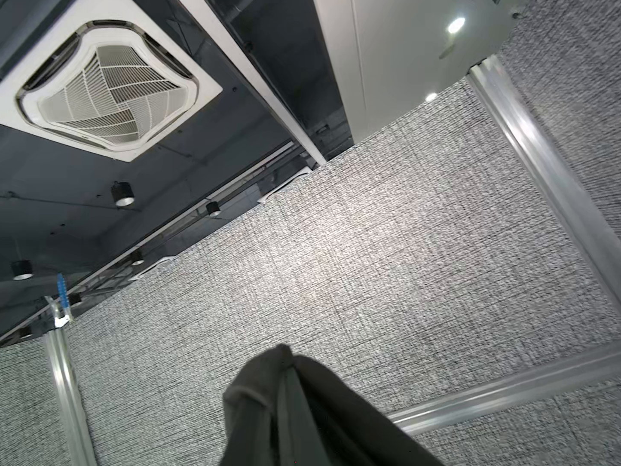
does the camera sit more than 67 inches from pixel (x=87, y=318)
No
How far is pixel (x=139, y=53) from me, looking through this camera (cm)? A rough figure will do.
132 centimeters
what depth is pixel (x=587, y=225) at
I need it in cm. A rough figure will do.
51 centimeters
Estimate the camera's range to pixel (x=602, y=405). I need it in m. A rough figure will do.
0.52 meters
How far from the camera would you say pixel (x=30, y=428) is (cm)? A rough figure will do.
66 centimeters
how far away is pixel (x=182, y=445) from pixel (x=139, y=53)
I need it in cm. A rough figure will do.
157 centimeters
